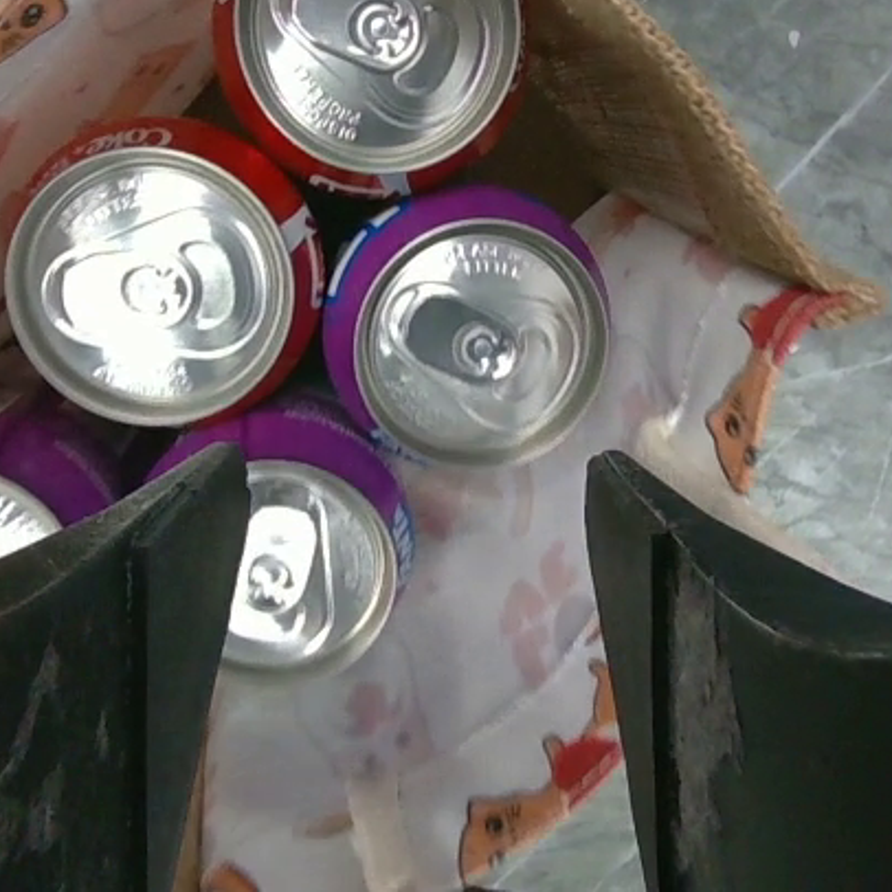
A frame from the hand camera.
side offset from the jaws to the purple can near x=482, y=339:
Right by 1.0 centimetres
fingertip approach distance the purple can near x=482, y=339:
3.6 centimetres
